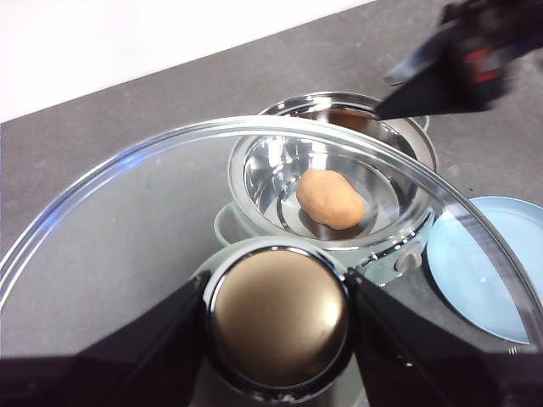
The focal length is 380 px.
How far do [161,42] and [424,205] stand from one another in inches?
24.54

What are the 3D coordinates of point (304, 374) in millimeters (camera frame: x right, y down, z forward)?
(7, 42, 96)

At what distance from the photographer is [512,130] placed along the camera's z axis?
629 millimetres

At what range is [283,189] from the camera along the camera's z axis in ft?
1.706

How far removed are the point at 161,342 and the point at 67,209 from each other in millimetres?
98

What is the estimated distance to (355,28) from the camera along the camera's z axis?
0.833 metres

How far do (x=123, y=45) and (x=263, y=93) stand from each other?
286 millimetres

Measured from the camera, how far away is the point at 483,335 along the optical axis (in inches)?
17.72

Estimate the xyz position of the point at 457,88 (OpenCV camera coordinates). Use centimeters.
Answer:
(13.4, -8.6, 28.7)

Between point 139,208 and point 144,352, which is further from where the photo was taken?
point 139,208

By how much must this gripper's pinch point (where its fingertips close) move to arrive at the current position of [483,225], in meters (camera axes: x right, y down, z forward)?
(0.085, -0.018, 0.028)

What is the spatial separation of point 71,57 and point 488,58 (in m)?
0.719

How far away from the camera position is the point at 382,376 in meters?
0.094

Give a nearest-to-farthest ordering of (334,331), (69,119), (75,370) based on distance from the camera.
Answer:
1. (75,370)
2. (334,331)
3. (69,119)

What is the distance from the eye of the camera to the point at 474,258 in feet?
1.642

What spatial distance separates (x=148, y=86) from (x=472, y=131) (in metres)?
0.610

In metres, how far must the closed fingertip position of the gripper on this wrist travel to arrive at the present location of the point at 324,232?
0.356

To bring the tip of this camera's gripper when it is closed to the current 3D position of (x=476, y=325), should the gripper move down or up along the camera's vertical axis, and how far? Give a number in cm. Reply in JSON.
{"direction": "down", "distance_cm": 11.2}

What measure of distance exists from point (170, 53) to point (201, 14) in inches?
4.03

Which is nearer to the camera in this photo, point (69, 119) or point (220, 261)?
point (220, 261)

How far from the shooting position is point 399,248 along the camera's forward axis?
1.307ft

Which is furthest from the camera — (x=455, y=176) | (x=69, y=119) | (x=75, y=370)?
(x=69, y=119)

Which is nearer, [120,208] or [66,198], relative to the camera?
[66,198]

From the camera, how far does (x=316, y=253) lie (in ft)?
0.365

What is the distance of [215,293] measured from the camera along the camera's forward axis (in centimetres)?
10.6

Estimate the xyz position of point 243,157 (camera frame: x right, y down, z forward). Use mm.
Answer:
(-41, -55, 451)

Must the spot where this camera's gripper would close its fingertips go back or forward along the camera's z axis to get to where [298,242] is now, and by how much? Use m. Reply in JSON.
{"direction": "back", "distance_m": 0.020}
